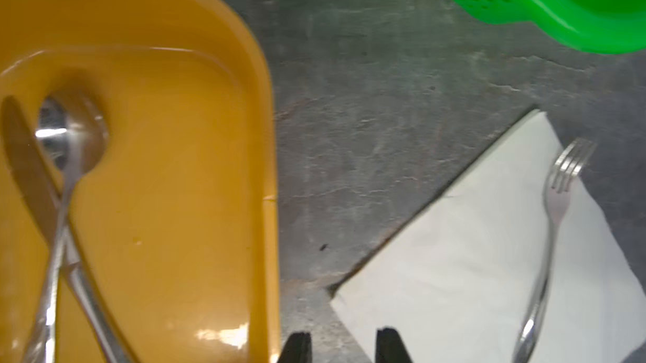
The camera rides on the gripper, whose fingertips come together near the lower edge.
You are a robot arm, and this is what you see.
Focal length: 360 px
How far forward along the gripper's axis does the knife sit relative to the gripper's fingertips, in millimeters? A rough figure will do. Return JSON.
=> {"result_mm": 114}
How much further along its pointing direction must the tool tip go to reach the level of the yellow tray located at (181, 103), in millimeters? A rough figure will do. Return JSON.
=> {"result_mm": 140}
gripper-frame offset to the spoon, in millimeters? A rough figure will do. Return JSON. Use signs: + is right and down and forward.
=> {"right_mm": -141, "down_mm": -4, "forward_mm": 112}
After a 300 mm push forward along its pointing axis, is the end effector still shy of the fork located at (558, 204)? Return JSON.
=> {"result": false}
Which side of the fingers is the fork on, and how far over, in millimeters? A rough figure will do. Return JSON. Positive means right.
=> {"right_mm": 167}
